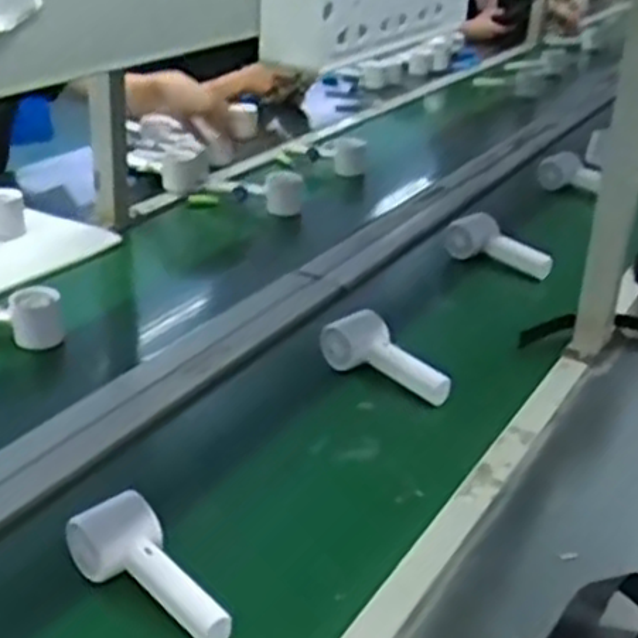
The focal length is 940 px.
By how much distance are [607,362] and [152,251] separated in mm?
827

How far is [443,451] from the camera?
0.972 metres

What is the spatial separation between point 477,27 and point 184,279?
116.5 cm

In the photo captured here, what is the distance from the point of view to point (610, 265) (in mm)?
1052

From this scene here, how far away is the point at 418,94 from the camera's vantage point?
223.7 cm

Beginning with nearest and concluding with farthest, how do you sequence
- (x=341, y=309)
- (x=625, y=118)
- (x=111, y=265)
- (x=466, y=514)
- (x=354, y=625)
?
1. (x=354, y=625)
2. (x=466, y=514)
3. (x=625, y=118)
4. (x=341, y=309)
5. (x=111, y=265)

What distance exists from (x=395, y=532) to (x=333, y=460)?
0.109m

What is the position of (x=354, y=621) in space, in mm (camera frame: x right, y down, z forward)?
(27, 234, 714)

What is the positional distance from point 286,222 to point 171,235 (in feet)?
0.682

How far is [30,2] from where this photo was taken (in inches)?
11.48

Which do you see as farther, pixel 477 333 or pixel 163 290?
pixel 163 290

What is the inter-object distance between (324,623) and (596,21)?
2171 millimetres

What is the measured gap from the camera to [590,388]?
40.39 inches

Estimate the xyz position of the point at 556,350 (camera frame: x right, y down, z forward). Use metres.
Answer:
(0.281, 0.038, 1.121)

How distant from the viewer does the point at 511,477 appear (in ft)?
2.892

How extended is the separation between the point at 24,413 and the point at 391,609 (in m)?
0.598

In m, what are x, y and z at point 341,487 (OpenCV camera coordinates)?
(0.020, 0.152, 0.842)

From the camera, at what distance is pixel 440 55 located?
2.282m

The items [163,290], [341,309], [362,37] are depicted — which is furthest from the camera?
[163,290]

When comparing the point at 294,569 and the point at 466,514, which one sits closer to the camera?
the point at 294,569

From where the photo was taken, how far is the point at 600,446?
0.959m

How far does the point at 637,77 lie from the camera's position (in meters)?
0.924
